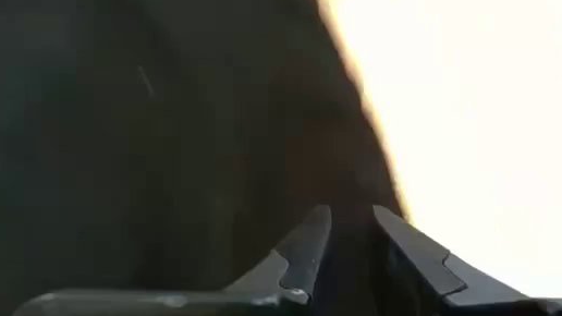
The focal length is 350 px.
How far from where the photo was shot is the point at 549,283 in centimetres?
15.6

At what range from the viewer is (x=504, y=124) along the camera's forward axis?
7.19 inches

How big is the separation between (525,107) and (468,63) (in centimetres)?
4.0

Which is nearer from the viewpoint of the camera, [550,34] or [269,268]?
[269,268]

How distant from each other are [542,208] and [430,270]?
5.86 inches

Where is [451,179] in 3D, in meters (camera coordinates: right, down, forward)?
(0.085, 0.011, 0.170)

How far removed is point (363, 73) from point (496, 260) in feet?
0.37

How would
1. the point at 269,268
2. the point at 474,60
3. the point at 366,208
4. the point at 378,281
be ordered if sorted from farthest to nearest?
the point at 474,60
the point at 366,208
the point at 378,281
the point at 269,268

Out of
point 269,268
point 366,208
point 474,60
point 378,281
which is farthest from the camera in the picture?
point 474,60

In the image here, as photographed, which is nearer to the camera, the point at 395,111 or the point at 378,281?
the point at 378,281

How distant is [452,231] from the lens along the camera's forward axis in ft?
0.53

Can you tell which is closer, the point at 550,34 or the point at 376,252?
the point at 376,252

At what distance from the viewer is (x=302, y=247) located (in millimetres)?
75

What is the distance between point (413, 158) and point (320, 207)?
0.09 meters

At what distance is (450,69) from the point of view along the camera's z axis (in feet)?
0.63

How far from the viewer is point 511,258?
0.16 meters

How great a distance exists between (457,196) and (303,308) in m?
0.14

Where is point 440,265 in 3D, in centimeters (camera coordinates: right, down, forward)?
(3.1, 2.1, 6.5)

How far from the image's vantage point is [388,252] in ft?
0.26

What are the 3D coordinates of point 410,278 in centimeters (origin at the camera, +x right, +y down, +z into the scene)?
(2.5, 2.3, 6.7)

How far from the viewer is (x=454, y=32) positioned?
20.0cm

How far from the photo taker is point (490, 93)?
0.618ft
